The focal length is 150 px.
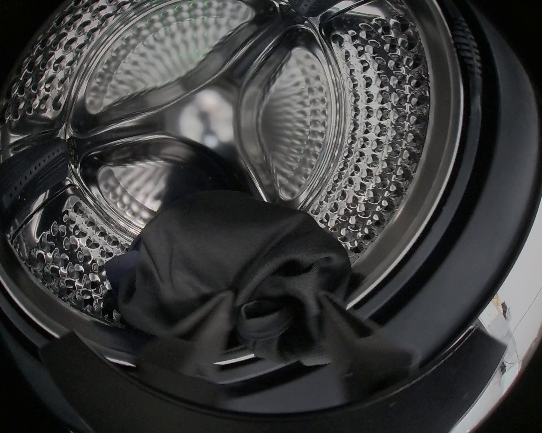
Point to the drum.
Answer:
(366, 112)

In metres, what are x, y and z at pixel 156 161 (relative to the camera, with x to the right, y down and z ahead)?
(-0.162, -0.078, 0.167)

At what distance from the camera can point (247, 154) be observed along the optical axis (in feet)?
0.658

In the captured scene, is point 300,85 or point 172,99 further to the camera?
point 300,85

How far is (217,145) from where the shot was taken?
181mm

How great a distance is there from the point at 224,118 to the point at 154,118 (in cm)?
9.5

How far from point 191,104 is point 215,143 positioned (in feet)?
0.198

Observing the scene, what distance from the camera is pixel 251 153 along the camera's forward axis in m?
0.203

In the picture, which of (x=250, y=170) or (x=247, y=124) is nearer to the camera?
(x=247, y=124)

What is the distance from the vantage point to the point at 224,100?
151mm

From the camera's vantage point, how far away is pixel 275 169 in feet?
0.805

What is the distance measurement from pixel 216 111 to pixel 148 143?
10.4 centimetres

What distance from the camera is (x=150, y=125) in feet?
0.457

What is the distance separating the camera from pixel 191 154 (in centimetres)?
17.8

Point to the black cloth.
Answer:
[226,259]

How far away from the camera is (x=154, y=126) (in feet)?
0.463

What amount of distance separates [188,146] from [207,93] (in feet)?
0.243

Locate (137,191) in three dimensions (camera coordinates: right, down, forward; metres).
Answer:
(-0.203, -0.038, 0.175)
